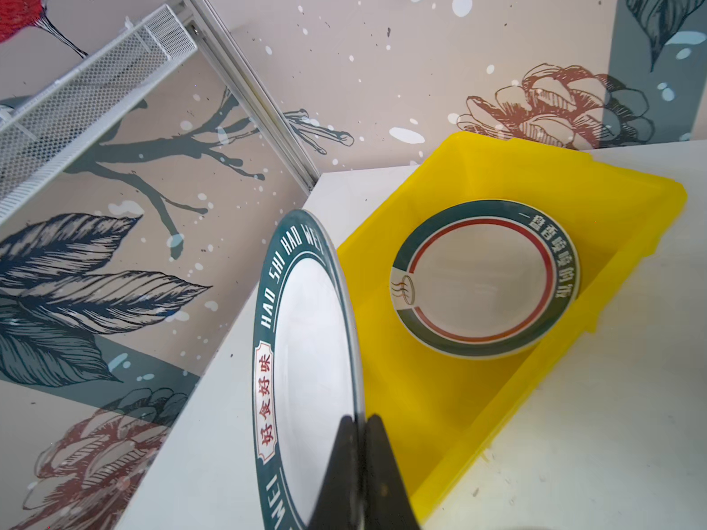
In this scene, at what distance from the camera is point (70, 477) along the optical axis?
44.5 centimetres

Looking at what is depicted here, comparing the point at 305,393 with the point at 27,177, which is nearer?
the point at 305,393

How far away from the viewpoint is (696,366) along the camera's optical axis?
249 millimetres

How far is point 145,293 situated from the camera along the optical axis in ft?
1.630

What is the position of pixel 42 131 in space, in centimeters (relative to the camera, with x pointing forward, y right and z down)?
(34.6, -35.4, -14.2)

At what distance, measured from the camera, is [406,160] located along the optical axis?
0.580m

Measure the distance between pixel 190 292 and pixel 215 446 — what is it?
25.1 centimetres

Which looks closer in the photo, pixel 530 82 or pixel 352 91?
pixel 530 82

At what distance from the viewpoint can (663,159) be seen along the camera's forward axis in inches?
13.86

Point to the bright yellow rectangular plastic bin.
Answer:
(442, 414)

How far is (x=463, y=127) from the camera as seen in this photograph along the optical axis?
483 millimetres

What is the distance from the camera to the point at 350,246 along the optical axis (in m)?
0.377

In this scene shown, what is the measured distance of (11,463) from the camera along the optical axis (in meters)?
0.397

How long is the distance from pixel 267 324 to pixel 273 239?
5.0 cm

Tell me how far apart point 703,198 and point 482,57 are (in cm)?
29.0

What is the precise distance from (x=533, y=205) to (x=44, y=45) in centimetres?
62.3

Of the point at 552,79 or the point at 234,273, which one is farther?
the point at 234,273

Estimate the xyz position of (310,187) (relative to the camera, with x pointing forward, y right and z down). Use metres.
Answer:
(0.734, -0.104, -0.178)
